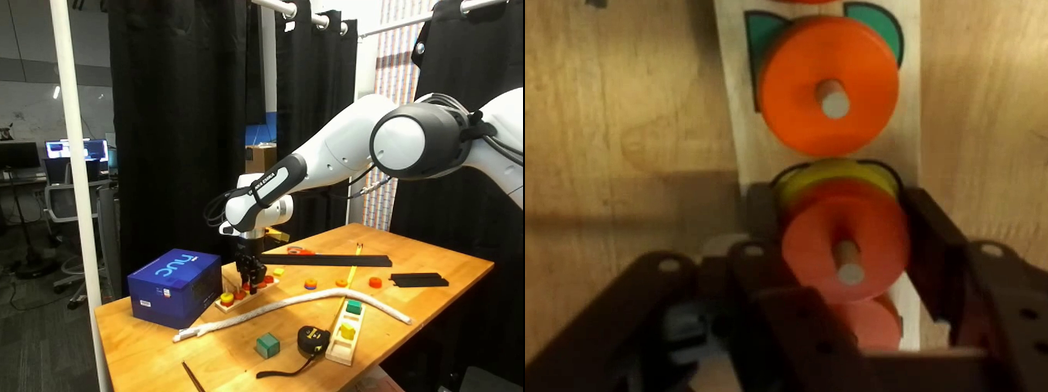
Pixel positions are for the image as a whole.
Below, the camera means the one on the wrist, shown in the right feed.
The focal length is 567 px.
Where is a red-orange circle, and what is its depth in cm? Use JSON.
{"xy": [808, 254], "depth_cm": 14.9}
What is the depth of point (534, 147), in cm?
17.7
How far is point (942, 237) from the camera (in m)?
0.139
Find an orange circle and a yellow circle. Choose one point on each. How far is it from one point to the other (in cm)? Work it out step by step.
Orange circle: at (867, 53), depth ~ 13.5 cm
Yellow circle: at (834, 172), depth ~ 15.4 cm
Gap in the image plane ~ 2.9 cm
Depth gap = 15.4 - 13.5 = 1.9 cm
Straight-line distance = sqrt(gap in the image plane**2 + depth gap**2) = sqrt(2.9**2 + 1.9**2) = 3.5 cm
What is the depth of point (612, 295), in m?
0.108
